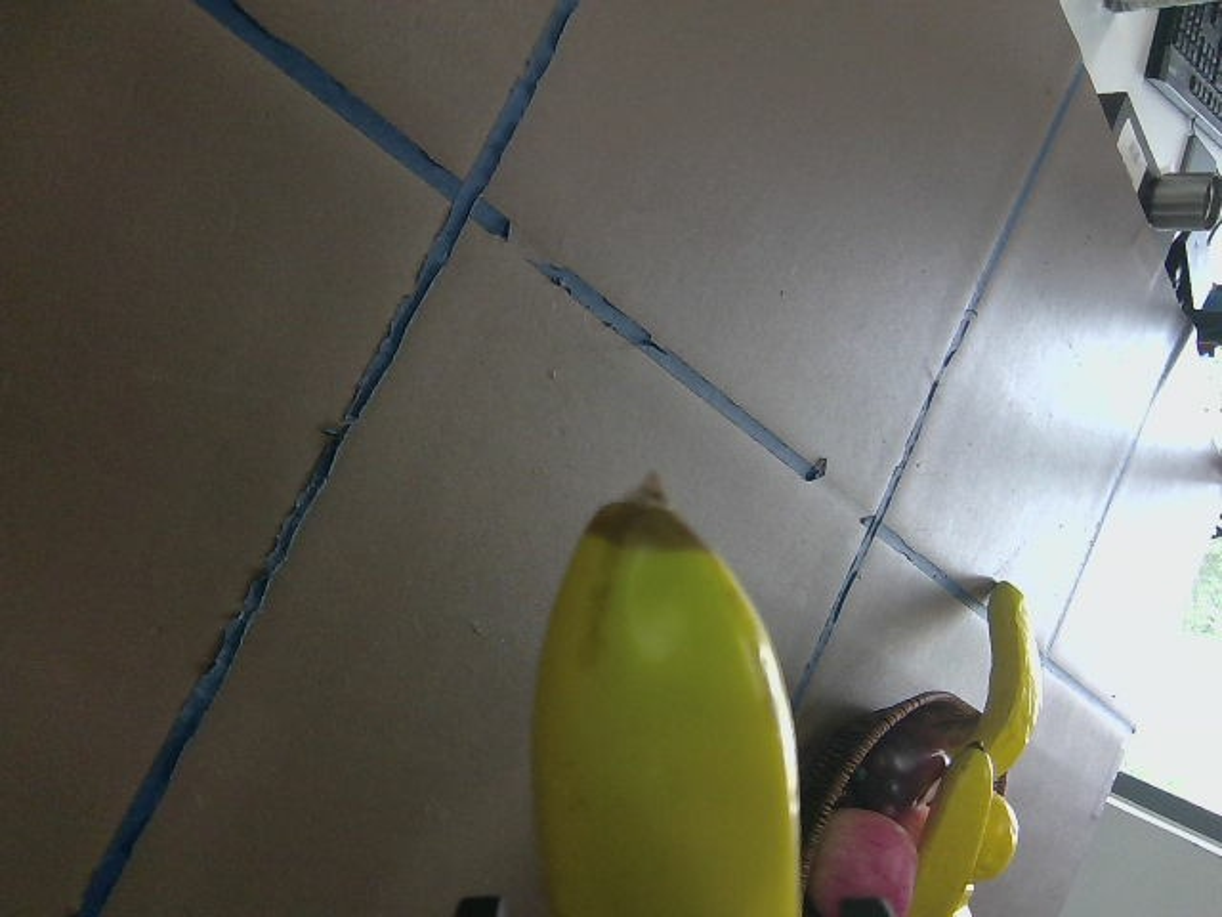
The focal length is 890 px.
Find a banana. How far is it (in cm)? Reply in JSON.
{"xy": [1012, 705], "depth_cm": 69.1}
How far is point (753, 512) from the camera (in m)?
0.539
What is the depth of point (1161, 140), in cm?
104.5
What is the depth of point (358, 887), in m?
0.408
